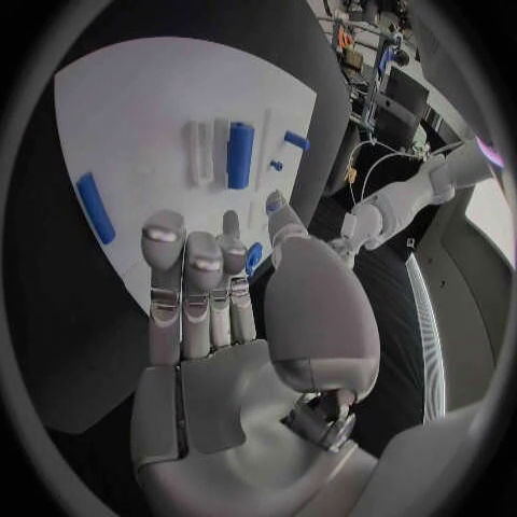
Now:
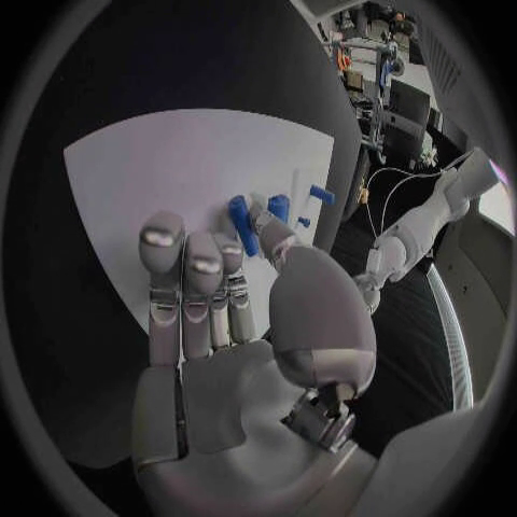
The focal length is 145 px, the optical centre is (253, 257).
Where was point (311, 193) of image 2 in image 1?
[286, 138]
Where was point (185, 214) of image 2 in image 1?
[149, 128]
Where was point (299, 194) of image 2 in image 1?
[272, 135]
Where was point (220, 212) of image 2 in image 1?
[184, 132]
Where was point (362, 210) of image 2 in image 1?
[347, 189]
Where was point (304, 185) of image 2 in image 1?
[278, 128]
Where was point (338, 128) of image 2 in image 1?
[324, 87]
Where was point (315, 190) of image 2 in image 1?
[290, 136]
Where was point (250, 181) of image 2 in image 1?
[217, 107]
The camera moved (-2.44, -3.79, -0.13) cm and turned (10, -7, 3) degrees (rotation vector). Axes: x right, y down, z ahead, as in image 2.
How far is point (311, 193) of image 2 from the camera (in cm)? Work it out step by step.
Match in image 1: (286, 138)
Lens distortion: too large to triangulate
Estimated depth ≈ 24.2 cm
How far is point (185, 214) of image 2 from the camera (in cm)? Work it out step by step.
Match in image 1: (149, 128)
Lens distortion: too large to triangulate
Estimated depth ≈ 11.0 cm
